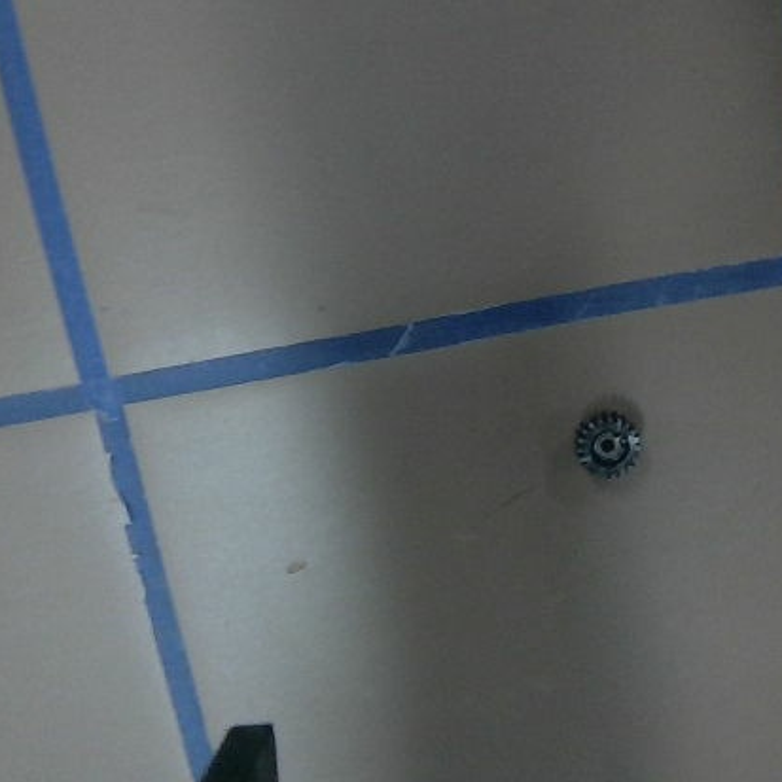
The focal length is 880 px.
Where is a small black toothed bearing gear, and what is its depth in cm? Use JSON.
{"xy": [606, 438], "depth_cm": 28.8}
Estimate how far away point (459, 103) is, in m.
0.264
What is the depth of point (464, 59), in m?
0.261
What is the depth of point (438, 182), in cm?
26.9
